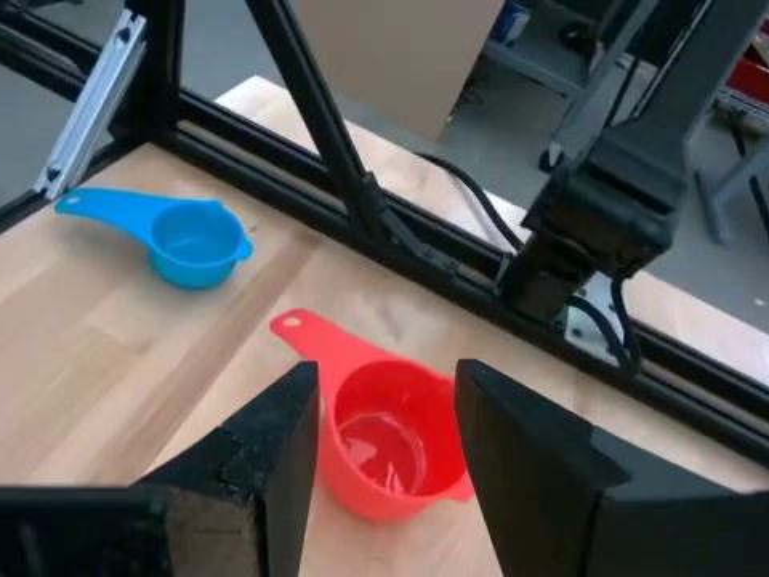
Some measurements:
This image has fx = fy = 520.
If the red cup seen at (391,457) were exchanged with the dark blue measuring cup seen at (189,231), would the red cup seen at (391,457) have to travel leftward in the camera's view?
yes
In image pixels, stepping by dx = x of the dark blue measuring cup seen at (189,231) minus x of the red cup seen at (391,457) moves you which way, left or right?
left
